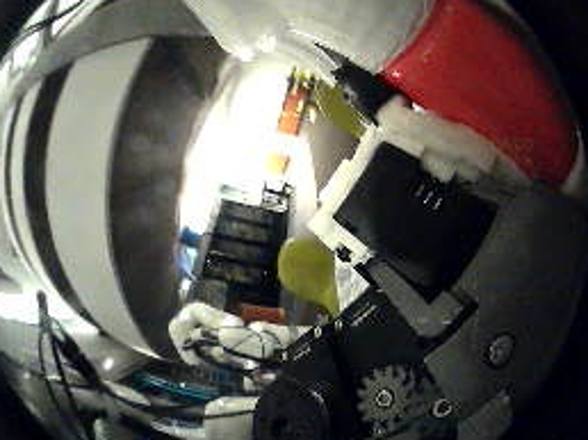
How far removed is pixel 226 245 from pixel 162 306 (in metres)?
1.960

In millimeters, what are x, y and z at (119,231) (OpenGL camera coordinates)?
(-1901, -148, -1331)

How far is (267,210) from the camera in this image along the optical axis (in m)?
4.323

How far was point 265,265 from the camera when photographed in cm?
397.9

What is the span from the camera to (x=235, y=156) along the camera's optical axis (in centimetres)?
455.0

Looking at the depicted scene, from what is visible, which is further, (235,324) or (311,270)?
(311,270)

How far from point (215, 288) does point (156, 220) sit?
2480mm

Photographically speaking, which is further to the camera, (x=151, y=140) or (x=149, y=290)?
(x=149, y=290)

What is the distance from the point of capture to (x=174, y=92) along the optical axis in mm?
1465

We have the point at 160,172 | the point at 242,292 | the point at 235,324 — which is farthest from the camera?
the point at 242,292

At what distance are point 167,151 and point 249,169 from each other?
2938 millimetres

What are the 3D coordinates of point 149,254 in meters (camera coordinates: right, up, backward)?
(-2.153, -0.541, -2.047)

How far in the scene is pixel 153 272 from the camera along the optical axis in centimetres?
225.6

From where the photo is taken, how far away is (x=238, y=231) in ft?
13.213

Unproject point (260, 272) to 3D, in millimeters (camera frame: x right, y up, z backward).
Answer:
(-764, -1246, -3955)

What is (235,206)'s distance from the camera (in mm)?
4092

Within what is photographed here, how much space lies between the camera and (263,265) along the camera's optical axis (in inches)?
155.80

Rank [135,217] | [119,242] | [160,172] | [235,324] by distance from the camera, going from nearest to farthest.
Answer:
[235,324]
[119,242]
[135,217]
[160,172]

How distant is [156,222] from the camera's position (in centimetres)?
208.9

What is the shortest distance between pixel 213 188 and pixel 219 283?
2442 millimetres

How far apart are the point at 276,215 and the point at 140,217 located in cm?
307.9

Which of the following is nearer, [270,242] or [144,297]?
[144,297]

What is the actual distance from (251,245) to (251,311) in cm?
157.4
